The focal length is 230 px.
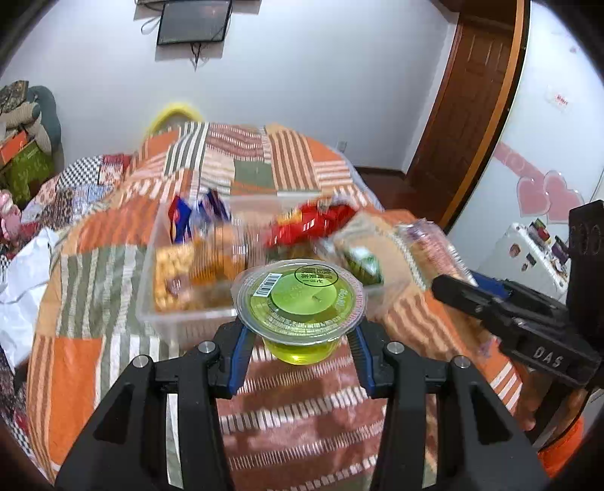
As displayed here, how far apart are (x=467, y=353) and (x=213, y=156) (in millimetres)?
647

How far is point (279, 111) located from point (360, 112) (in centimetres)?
68.4

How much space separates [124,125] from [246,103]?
2.704 ft

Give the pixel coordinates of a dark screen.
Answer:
[193, 20]

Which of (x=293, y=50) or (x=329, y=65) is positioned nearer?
(x=293, y=50)

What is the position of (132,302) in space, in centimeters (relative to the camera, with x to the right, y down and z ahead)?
(-19.9, 6.8, 21.1)

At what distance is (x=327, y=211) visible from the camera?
0.789 feet

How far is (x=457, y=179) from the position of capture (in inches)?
63.65

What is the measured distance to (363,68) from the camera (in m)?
1.33

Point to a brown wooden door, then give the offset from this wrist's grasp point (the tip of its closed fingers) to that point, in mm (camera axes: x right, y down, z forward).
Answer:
(475,98), offset (1448, -1252, 1107)

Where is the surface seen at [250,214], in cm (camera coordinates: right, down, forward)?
(-6.6, -3.7, 28.8)

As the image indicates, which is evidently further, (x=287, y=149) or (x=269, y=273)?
(x=287, y=149)

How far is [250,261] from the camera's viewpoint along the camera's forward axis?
17.8 centimetres

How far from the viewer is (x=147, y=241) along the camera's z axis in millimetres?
257

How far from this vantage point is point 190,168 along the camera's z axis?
1.494ft

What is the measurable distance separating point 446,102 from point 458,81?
26.3 centimetres

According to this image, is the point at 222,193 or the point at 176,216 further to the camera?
the point at 222,193

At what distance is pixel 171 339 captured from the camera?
181 millimetres

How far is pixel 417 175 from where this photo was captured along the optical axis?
2.06 metres
